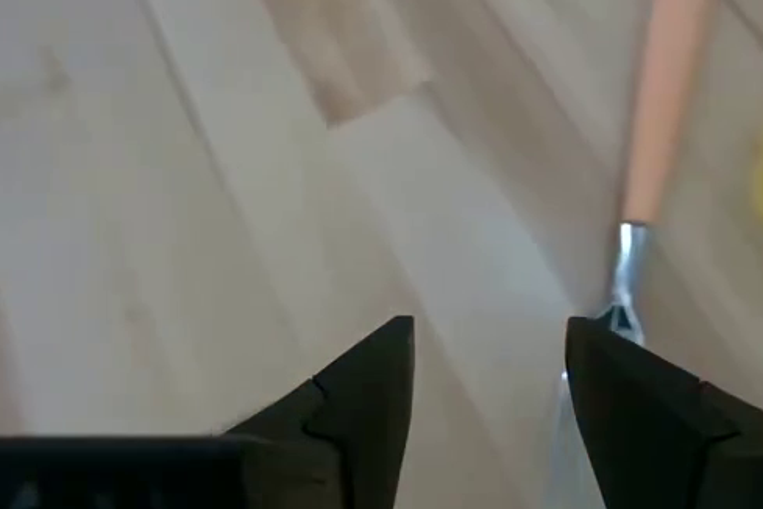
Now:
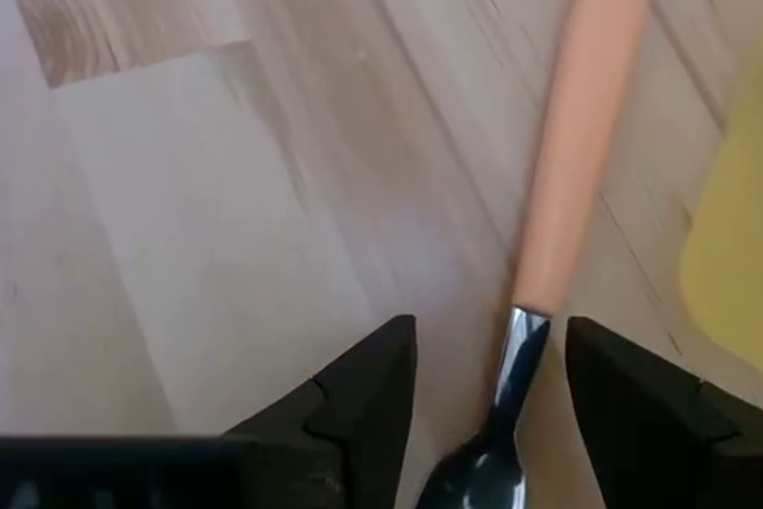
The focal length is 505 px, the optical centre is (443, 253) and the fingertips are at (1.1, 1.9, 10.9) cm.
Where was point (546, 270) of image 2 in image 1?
[642, 193]
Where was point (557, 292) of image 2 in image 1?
[653, 210]
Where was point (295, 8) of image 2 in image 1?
[454, 53]
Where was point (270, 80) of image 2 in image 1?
[447, 102]
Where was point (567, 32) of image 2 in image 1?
[644, 27]
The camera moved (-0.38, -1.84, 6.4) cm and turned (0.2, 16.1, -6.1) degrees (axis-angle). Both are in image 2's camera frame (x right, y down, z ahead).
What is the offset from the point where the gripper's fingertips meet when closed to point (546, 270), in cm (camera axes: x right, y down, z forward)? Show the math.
In image 1: (642, 193)
Lens distortion: small
Without the rotation = (642, 193) rotated by (-0.2, -16.1, 6.1) degrees = (496, 212)
Parallax in y = 212 - 270 = -58 px
Pixels from centre = 212 - 253 = -41 px
Depth = (focal length * move down - pixels from centre * move ahead) / parallax = (505 * (-1.84) - (-41) * 6.4) / (-58) = (-929.2 - (-262.4)) / (-58) = -666.8 / (-58) = 11.5 cm
Right of the camera = (x - centre x) * depth / focal length = (546 - 443) * 11.5 / 505 = 2.3 cm
Down from the camera = (y - centre y) * depth / focal length = (270 - 253) * 11.5 / 505 = 0.4 cm
Offset = (right, down, depth) - fingertips = (2.3, 0.4, 11.5) - (1.1, 1.9, 10.9) = (1.2, -1.5, 0.6) cm
Between the fingers? maybe
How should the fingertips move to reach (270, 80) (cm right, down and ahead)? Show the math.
In image 1: (447, 102)
Lens distortion: small
Without the rotation = (447, 102) rotated by (-0.2, -16.1, 6.1) degrees = (319, 92)
Parallax in x = 319 - 270 = 49 px
Pixels from centre = 319 - 443 = -124 px
Depth = (focal length * move right - pixels from centre * move ahead) / parallax = (505 * (-0.38) - (-124) * 6.4) / 49 = (-191.9 - (-793.6)) / 49 = 601.7 / 49 = 12.3 cm
Right of the camera = (x - centre x) * depth / focal length = (270 - 443) * 12.3 / 505 = -4.2 cm
Down from the camera = (y - centre y) * depth / focal length = (80 - 253) * 12.3 / 505 = -4.2 cm
Offset = (right, down, depth) - fingertips = (-4.2, -4.2, 12.3) - (1.1, 1.9, 10.9) = (-5.3, -6.1, 1.4) cm
Between the fingers? no
